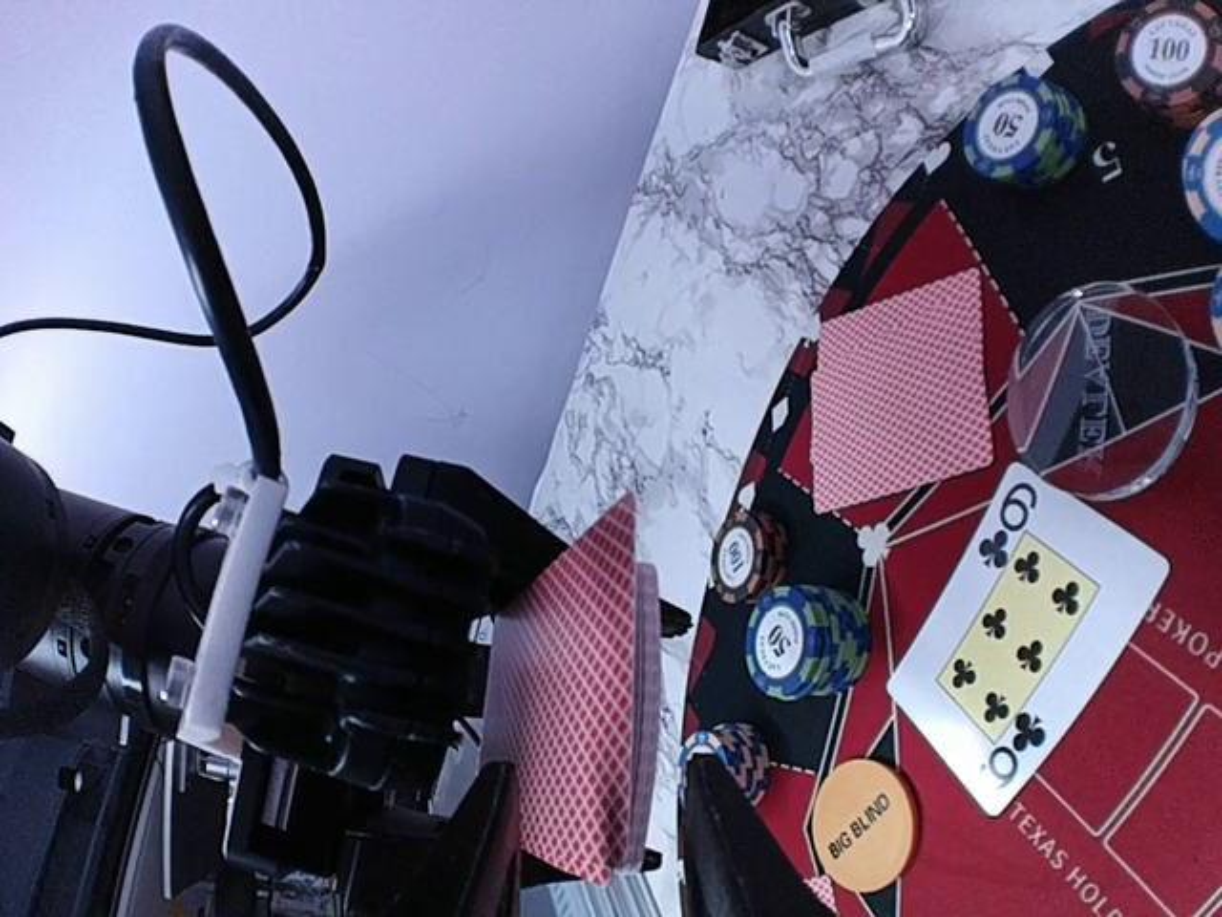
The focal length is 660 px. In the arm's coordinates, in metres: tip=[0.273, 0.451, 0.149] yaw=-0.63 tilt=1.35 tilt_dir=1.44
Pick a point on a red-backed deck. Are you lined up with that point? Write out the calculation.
Red-backed deck: at (573, 707)
Where the gripper would land if it went straight down: (1042, 747)
Offset right in the image ≈ -0.017 m
Offset up in the image ≈ 0.017 m
Image right, in the arm's axes = (cos(yaw), sin(yaw)) = (cos(-0.63), sin(-0.63)) = (0.808, -0.589)
Image up, in the arm's axes = (-sin(yaw), cos(yaw)) = (0.589, 0.808)
Move = offset right × image right + offset up × image up = -0.017 × (0.808, -0.589) + 0.017 × (0.589, 0.808) = (-0.004, 0.024) m
Target = tip + move = (0.273, 0.451) + (-0.004, 0.024) = (0.269, 0.475) m
Distance to move = √((-0.004)² + 0.024²) = 0.024 m
Lined up (within 0.02 m)? 0.024 ≥ 0.02, so no
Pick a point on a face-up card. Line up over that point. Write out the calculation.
Face-up card: at (1032, 621)
Where the gripper would land if it went straight down: (1042, 747)
Offset right in the image ≈ 0.006 m
Offset up in the image ≈ 0.036 m
Image right, in the arm's axes = (cos(yaw), sin(yaw)) = (cos(-0.63), sin(-0.63)) = (0.808, -0.589)
Image up, in the arm's axes = (-sin(yaw), cos(yaw)) = (0.589, 0.808)
Move = offset right × image right + offset up × image up = 0.006 × (0.808, -0.589) + 0.036 × (0.589, 0.808) = (0.026, 0.026) m
Target = tip + move = (0.273, 0.451) + (0.026, 0.026) = (0.299, 0.477) m
Distance to move = √(0.026² + 0.026²) = 0.037 m
Lined up before the move (within 0.02 m)? 0.037 ≥ 0.02, so no
